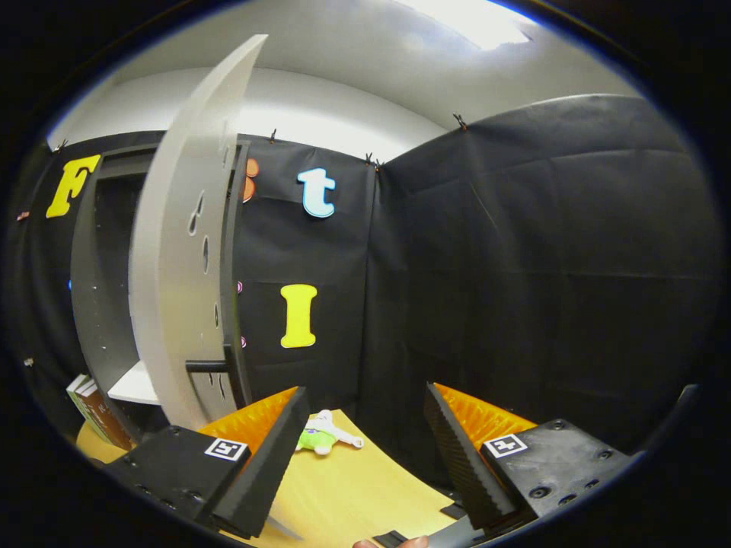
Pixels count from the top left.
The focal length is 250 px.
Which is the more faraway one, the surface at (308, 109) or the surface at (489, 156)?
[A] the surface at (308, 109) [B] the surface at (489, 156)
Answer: [A]
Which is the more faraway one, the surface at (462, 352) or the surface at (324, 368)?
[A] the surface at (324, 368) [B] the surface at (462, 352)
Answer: [A]
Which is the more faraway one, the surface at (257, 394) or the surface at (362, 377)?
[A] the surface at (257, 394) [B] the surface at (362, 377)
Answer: [B]
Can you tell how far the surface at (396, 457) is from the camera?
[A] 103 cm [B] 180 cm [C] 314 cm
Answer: [A]
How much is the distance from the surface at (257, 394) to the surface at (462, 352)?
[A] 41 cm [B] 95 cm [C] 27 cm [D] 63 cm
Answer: [B]
